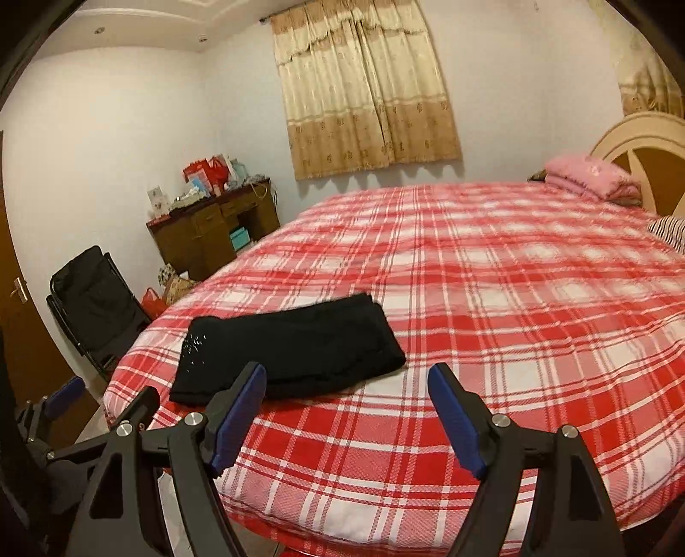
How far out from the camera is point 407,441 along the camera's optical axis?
0.23 m

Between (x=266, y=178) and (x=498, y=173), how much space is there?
2.21 meters

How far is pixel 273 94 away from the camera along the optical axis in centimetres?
198.6

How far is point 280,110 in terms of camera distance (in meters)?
2.07

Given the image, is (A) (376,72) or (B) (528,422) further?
(A) (376,72)

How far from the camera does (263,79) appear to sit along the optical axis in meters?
1.91

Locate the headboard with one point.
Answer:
(642, 150)

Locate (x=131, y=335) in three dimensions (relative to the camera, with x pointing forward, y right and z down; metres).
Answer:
(1.297, -1.394, 0.257)

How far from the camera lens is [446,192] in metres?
1.13

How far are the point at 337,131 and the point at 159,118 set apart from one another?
1.75 m

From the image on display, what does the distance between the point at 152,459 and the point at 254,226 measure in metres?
2.54

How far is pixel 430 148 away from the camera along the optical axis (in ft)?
6.27

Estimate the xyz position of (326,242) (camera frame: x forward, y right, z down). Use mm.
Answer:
(733, -51, -150)

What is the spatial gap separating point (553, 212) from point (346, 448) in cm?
97.0

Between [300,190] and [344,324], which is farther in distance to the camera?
[300,190]

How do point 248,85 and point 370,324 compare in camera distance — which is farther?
point 248,85

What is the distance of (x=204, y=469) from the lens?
5.5 centimetres

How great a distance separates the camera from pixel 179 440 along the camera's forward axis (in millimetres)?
64
